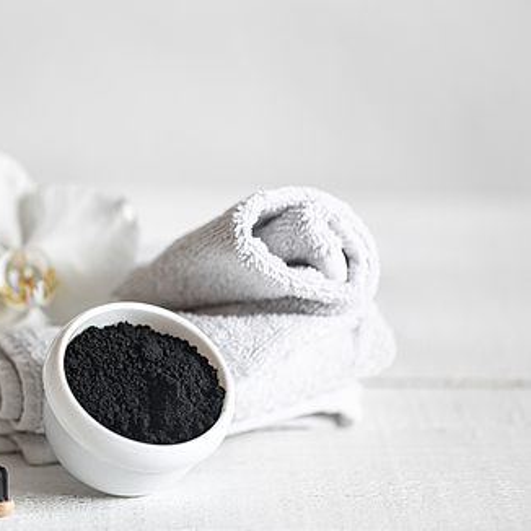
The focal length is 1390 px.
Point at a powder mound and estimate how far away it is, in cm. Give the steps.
Position in the image: (144, 383)
Opposite edges: (65, 352), (219, 414)
Size in the image = √((219 - 65)² + (414 - 352)²) = 166 px
Actual size ≈ 6.1 cm
Distance from the camera = focal length × actual size / size in the image = 1390 × 6.1 / 166 = 51.1 cm
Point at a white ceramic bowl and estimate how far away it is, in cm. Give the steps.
Position in the image: (111, 447)
Opposite edges: (116, 494), (137, 303)
Size in the image = √((137 - 116)² + (494 - 303)²) = 192 px
Actual size ≈ 7.0 cm
Distance from the camera = focal length × actual size / size in the image = 1390 × 7.0 / 192 = 50.7 cm
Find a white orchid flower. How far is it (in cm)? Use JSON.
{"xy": [10, 251], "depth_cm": 61.2}
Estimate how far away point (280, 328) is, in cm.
55.9
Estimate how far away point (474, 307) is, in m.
0.747
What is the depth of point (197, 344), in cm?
53.8
